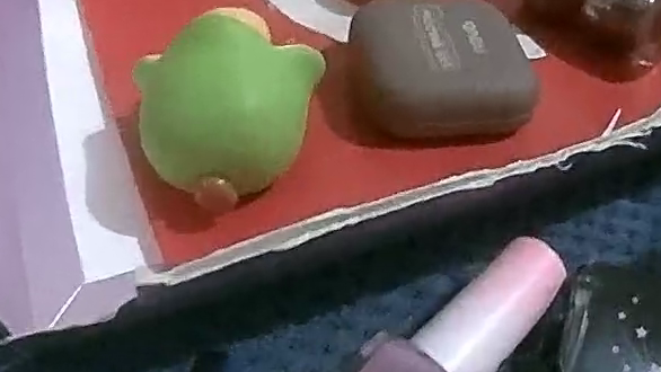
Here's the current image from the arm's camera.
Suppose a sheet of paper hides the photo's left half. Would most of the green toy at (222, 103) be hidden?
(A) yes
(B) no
A
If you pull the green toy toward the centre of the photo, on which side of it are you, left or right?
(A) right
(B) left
A
